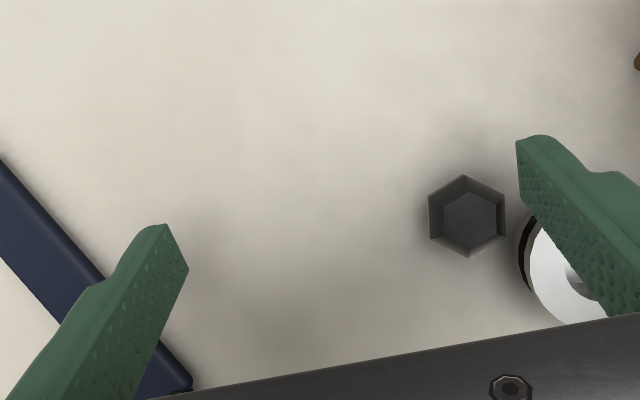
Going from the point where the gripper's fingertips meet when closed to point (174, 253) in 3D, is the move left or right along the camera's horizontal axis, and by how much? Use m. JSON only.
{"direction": "left", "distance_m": 0.054}

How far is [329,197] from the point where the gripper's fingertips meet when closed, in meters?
0.039

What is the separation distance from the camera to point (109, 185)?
204mm

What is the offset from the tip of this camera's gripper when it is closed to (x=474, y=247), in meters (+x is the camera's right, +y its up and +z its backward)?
(0.047, -0.013, -0.013)

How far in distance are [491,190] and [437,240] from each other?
2.6 cm

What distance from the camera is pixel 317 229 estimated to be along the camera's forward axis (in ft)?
0.635

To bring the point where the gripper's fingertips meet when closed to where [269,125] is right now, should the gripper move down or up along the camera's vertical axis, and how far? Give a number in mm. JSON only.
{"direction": "up", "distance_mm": 33}

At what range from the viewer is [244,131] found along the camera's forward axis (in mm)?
193

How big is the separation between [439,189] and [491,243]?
0.086 ft

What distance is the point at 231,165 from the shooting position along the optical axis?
0.195 m

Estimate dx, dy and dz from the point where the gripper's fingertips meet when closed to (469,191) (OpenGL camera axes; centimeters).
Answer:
(4.5, 0.6, -1.0)

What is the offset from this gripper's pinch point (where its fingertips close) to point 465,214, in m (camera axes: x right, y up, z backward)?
(0.044, -0.002, -0.011)

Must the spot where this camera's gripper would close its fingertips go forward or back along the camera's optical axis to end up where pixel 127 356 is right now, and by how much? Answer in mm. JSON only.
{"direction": "back", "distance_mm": 34}

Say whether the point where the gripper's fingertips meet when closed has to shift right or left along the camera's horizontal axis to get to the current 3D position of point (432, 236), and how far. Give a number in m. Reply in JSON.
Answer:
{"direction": "right", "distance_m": 0.034}

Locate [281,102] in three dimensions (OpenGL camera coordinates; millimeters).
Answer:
(-15, 39, -189)

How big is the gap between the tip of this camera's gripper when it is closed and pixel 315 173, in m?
0.042

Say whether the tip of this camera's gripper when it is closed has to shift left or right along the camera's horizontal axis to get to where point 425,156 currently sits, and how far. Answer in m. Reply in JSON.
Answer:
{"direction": "right", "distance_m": 0.035}

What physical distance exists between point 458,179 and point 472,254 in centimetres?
2.7

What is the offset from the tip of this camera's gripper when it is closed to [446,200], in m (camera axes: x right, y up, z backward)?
(0.038, 0.003, -0.013)

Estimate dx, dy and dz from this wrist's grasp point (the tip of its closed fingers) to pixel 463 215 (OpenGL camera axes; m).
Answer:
(0.043, -0.002, -0.012)
